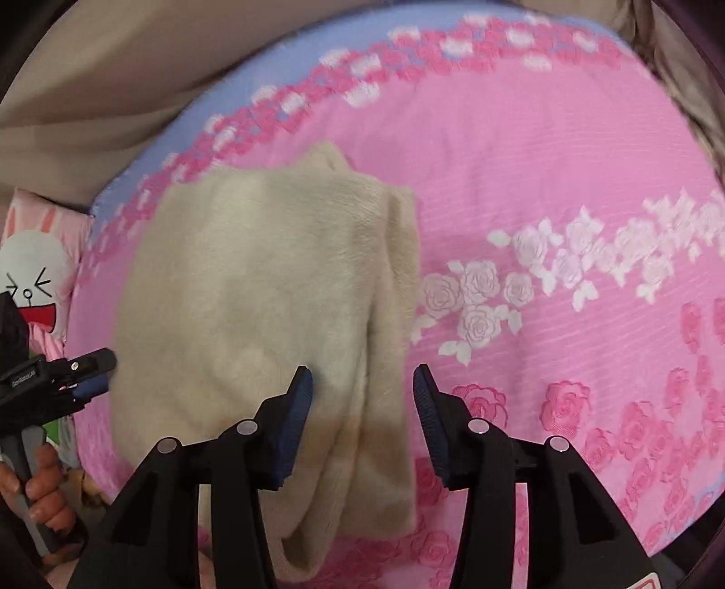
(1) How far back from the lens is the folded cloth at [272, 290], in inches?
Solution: Approx. 6.2 inches
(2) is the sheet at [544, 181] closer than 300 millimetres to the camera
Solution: Yes
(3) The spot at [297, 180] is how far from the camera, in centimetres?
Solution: Approx. 16.6 centimetres
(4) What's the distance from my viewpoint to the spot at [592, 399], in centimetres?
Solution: Approx. 12.4 centimetres
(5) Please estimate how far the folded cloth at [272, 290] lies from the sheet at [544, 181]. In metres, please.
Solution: Approx. 0.198 metres
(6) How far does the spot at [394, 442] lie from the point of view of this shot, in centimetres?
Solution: Approx. 13.2 centimetres
